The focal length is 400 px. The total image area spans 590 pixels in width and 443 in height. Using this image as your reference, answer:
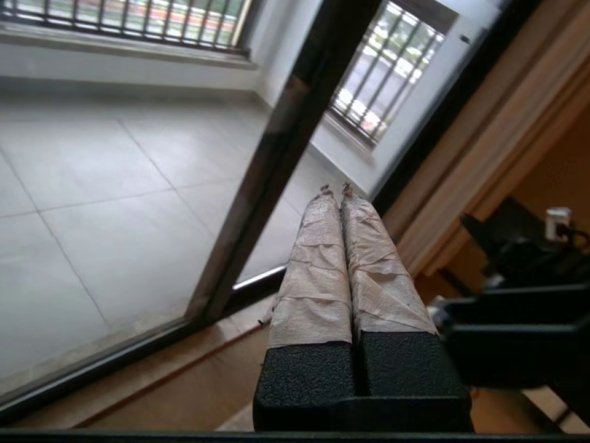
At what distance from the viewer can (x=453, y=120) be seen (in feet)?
6.195

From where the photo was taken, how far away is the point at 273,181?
1.071m

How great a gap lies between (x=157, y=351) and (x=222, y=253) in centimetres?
42.3

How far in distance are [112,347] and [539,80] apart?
1.955 m

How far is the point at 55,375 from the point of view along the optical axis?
1085 mm

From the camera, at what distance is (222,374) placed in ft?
4.538

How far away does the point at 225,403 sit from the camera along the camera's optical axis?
52.00 inches

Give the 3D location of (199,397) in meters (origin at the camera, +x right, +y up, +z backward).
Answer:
(-0.309, -0.569, -1.284)

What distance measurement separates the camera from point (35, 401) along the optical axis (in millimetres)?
1020

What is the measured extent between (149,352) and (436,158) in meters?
1.532

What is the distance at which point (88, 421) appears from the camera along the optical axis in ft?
3.438

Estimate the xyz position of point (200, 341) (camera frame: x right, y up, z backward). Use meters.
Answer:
(-0.334, -0.424, -1.416)

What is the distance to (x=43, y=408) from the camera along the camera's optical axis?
104.1 centimetres

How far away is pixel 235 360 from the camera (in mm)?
1448

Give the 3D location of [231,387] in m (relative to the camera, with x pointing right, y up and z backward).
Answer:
(-0.218, -0.569, -1.365)

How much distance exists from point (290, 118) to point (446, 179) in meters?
1.254
